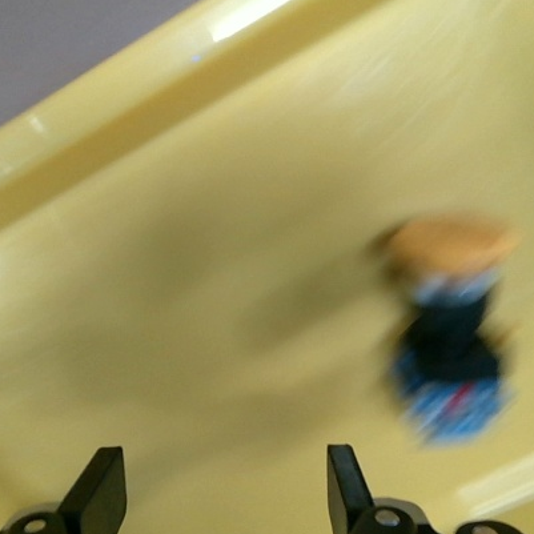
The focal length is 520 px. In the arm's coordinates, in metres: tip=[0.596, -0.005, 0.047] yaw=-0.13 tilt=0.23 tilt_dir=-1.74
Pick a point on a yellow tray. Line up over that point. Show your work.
Yellow tray: pixel (141, 270)
Where the gripper would land: (232, 384)
Offset right in the picture ≈ -0.033 m
Offset up in the picture ≈ 0.049 m
Picture right, in the arm's axes = (cos(yaw), sin(yaw)) = (cos(-0.13), sin(-0.13)) = (0.992, -0.130)
Picture up, in the arm's axes = (-sin(yaw), cos(yaw)) = (0.130, 0.992)
Move = offset right * picture right + offset up * picture up = -0.033 * (0.992, -0.130) + 0.049 * (0.130, 0.992) = (-0.026, 0.053) m
New position = tip + move = (0.596, -0.005) + (-0.026, 0.053) = (0.570, 0.048) m
Length of the move = sqrt((-0.026)^2 + 0.053^2) = 0.059 m
Already lined up (within 0.02 m)? 0.059 >= 0.02, so no
